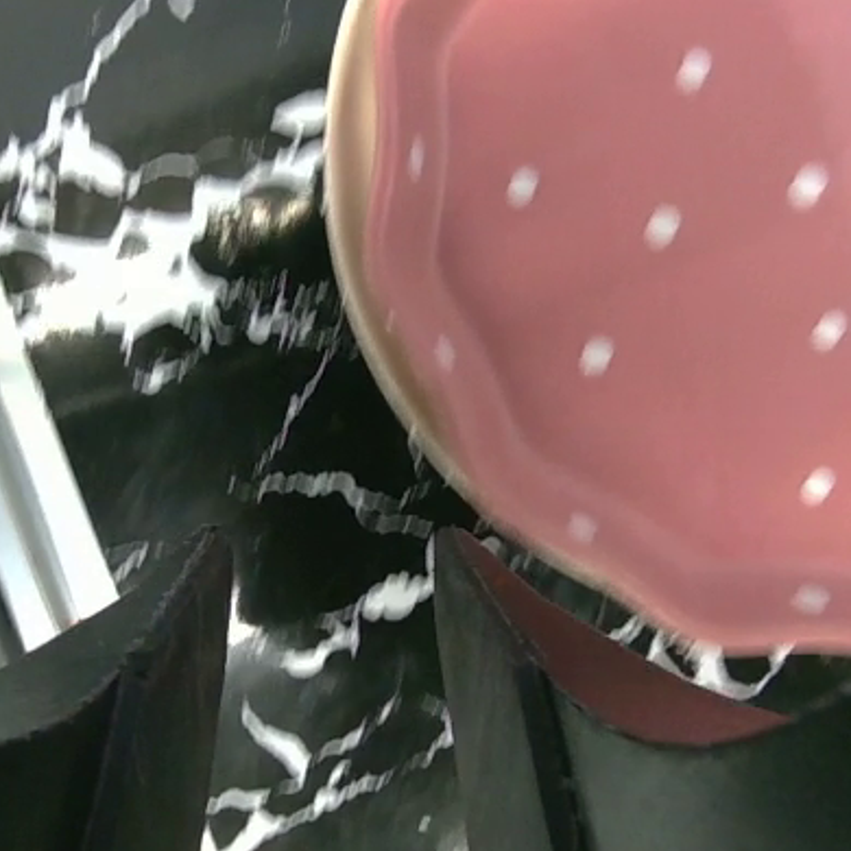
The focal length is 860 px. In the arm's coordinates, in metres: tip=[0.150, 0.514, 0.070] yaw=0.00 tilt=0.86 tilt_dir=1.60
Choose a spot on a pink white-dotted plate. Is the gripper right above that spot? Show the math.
Pink white-dotted plate: at (677, 171)
Where the gripper would land: (341, 516)
Error right in the picture ~ 0.073 m
Error up in the picture ~ 0.074 m
Picture right, in the arm's axes = (cos(yaw), sin(yaw)) = (cos(0.00), sin(0.00)) = (1.000, 0.000)
Picture up, in the arm's axes = (-sin(yaw), cos(yaw)) = (0.000, 1.000)
Move = error right * picture right + error up * picture up = 0.073 * (1.000, 0.000) + 0.074 * (0.000, 1.000) = (0.073, 0.074) m
Target = tip + move = (0.150, 0.514) + (0.073, 0.074) = (0.223, 0.588) m
Distance to move = sqrt(0.073**2 + 0.074**2) = 0.104 m
Lined up (within 0.02 m)? 0.104 >= 0.02, so no
